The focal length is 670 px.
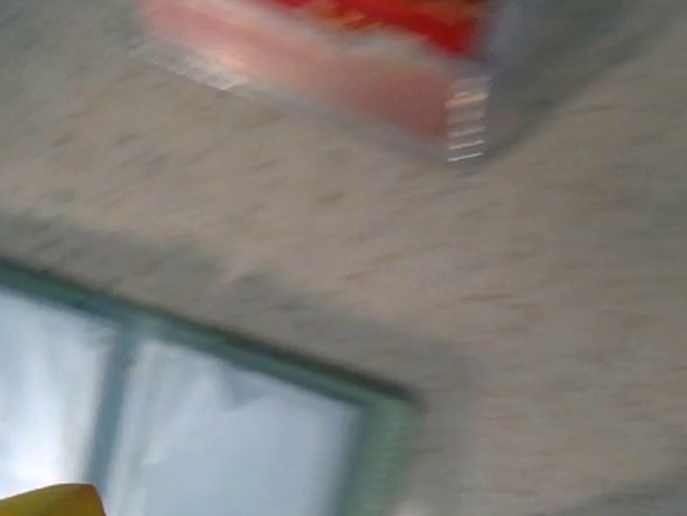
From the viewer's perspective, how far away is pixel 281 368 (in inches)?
7.38

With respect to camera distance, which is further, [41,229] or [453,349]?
[41,229]

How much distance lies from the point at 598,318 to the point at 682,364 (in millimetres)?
23

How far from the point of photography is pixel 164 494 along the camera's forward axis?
19.3 centimetres

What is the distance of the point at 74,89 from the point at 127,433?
99mm

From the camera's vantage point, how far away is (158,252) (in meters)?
0.197

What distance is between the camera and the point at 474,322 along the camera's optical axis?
171mm

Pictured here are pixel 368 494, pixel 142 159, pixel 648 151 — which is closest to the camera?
pixel 648 151

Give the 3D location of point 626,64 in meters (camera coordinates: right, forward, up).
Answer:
(0.069, 0.156, 0.047)

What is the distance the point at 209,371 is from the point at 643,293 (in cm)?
11.6

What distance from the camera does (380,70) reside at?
0.155 meters

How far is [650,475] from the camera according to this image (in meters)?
0.160

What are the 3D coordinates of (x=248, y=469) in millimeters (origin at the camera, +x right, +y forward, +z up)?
(-25, 184, -57)

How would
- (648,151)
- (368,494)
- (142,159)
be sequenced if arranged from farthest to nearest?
(142,159)
(368,494)
(648,151)

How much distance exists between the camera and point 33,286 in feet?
0.674

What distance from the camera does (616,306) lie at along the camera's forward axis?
0.160m

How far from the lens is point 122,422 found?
19.5 cm

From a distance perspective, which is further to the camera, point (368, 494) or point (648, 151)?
point (368, 494)

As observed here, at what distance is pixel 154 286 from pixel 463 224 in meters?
0.091

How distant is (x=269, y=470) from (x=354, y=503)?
0.081 ft

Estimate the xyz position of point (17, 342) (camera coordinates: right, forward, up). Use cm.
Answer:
(-9.3, 20.3, -2.4)

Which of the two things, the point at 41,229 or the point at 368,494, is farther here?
the point at 41,229

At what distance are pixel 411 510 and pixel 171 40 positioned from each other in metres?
0.142
